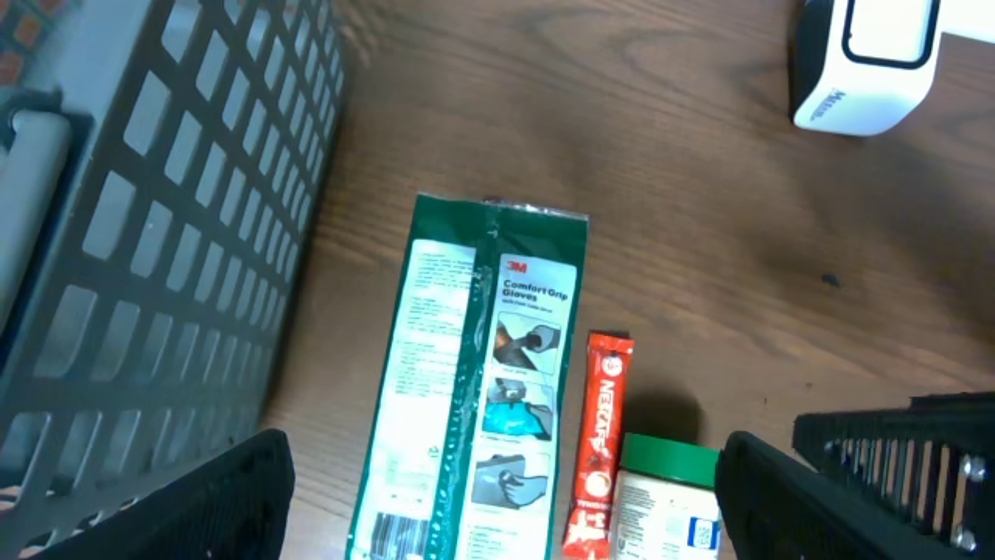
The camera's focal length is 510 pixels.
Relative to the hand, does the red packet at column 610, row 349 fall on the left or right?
right
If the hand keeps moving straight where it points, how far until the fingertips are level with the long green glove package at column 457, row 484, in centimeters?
17.6
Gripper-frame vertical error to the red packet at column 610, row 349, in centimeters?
down 14.2
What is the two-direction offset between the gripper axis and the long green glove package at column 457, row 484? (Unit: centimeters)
left 2.9, then down 20.3
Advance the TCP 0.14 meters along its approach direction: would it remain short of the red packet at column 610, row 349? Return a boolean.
True
